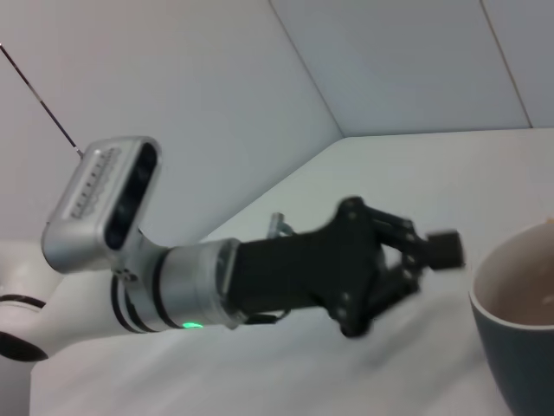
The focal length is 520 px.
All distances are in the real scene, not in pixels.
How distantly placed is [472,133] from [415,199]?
145mm

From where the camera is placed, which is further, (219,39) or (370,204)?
(219,39)

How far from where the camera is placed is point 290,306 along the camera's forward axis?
0.33 meters

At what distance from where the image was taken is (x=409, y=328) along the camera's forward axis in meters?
0.40

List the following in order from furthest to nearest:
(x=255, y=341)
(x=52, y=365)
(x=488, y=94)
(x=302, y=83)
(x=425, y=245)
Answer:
(x=302, y=83), (x=52, y=365), (x=488, y=94), (x=255, y=341), (x=425, y=245)

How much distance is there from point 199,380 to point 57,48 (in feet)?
1.73

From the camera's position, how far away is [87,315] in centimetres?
38.2

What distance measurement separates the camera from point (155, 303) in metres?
0.36

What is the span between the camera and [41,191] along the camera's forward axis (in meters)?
0.77

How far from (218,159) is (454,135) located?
0.38 meters

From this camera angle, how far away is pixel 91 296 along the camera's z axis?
0.38 metres

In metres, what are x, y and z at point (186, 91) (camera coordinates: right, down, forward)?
(-0.154, -0.188, 0.839)

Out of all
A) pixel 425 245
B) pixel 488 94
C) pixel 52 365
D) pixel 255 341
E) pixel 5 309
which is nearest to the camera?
pixel 425 245

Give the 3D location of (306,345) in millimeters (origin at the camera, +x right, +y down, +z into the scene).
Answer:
(20, 116, 448)

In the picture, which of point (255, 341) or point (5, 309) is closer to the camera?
point (5, 309)

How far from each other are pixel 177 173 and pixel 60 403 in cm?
38.1

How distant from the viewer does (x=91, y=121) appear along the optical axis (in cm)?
78.4

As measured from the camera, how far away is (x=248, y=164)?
0.90 meters

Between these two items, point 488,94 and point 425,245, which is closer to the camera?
point 425,245

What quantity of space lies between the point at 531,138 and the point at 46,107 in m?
0.64

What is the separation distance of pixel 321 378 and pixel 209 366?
14.4 cm

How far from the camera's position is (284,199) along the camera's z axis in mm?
817

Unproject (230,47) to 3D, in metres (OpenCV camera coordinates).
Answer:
(-0.085, -0.265, 0.861)
